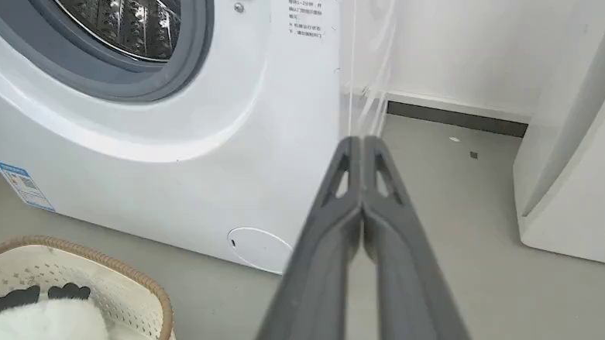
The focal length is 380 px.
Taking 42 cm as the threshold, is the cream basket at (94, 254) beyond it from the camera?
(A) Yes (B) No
A
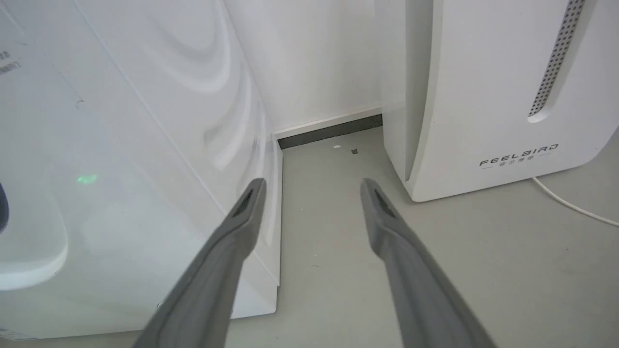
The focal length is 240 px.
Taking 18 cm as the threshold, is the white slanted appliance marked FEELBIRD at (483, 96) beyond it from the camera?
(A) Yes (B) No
A
